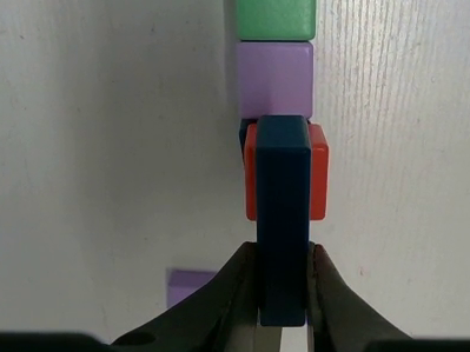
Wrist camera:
Treating the image as a 2D array with row 0 at the bottom, is the purple block at (276, 71) in a higher-numbered row than the dark blue block at (284, 147)?
Answer:
Yes
Would the purple block at (276, 71) take up less of the picture if it were relocated to the dark blue block at (284, 147)'s position?
Answer:
No
